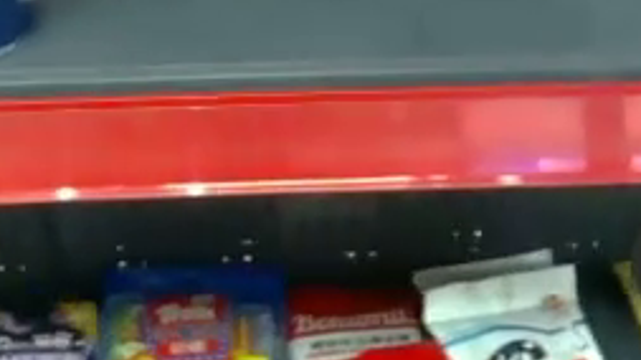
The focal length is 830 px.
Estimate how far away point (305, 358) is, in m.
0.701
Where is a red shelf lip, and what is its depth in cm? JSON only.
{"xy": [621, 133], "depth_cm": 32.6}
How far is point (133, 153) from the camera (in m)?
0.323
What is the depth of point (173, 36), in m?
0.346
